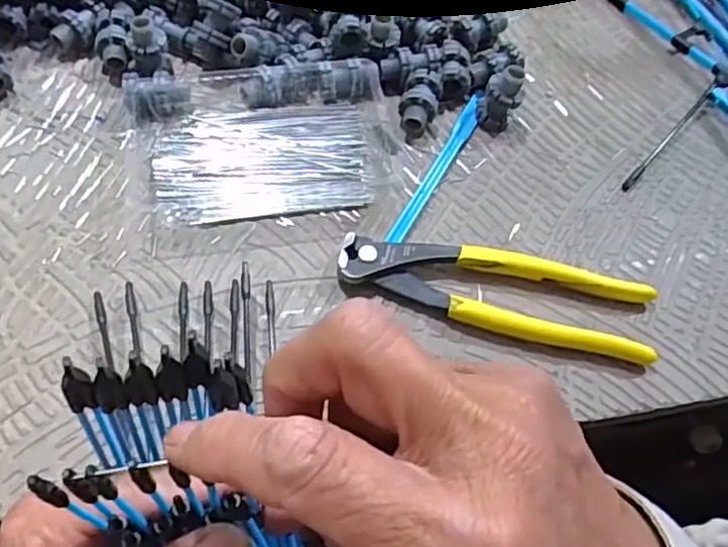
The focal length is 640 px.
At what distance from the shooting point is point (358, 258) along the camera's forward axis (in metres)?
0.333

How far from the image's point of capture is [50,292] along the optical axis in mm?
329

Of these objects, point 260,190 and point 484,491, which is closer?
point 484,491

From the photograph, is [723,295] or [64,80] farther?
[64,80]

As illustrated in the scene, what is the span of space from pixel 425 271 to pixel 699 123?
215mm

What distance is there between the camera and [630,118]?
0.409 metres

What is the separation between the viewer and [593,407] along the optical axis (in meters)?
0.315

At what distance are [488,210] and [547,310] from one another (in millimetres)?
70

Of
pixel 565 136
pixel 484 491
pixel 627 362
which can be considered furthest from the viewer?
pixel 565 136

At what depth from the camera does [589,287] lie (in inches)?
13.16

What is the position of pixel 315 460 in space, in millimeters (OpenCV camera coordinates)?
(-10, 38, 129)

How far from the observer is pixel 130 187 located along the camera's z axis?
0.363m

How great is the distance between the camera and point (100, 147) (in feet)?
1.235

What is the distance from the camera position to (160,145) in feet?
1.237

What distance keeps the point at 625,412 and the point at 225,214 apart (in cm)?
23.5

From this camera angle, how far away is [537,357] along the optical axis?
328mm

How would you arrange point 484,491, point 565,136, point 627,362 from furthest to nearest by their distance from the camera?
point 565,136, point 627,362, point 484,491

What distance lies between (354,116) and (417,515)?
1.013 ft

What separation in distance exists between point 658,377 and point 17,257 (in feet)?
1.113

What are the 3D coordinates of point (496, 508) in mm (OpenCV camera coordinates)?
(27, 47, 127)

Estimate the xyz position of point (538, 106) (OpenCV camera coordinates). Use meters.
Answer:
(0.113, -0.108, 0.411)

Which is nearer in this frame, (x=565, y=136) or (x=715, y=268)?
(x=715, y=268)

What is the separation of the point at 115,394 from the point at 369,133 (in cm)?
25.1
